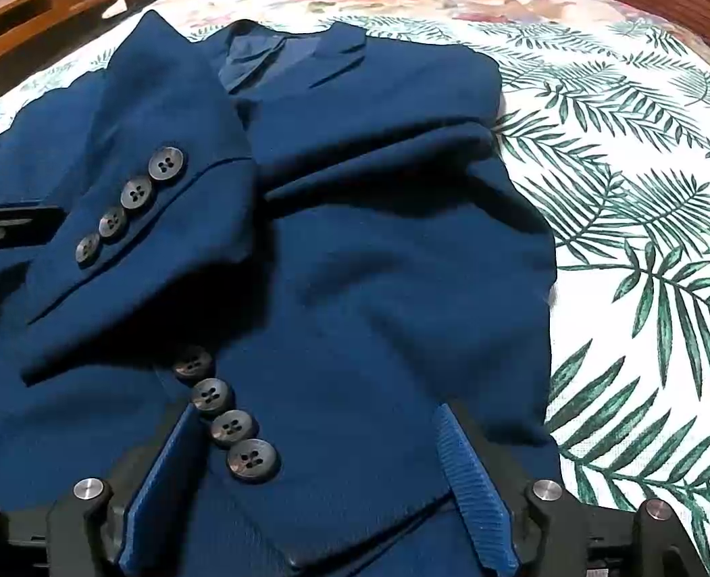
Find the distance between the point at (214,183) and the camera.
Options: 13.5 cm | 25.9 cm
13.5 cm
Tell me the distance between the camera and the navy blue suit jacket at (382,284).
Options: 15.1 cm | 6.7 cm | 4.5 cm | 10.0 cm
15.1 cm
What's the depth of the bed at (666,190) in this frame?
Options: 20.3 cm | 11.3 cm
20.3 cm
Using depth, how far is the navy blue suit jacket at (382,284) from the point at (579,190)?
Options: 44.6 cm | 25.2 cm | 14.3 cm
14.3 cm
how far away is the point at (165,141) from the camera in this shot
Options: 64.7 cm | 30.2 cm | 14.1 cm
14.1 cm
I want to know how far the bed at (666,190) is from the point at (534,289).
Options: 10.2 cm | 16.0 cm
16.0 cm
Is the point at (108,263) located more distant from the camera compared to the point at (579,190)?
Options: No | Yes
No
